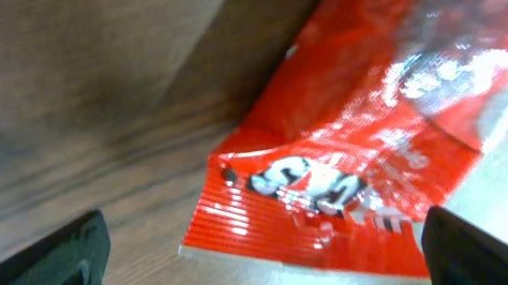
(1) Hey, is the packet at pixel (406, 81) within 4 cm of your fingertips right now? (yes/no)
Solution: no
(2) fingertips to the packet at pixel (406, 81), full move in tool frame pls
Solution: right 4.6 cm / up 2.9 cm / forward 3.5 cm
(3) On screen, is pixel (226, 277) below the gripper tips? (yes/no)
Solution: yes
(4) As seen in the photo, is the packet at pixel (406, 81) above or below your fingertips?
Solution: above
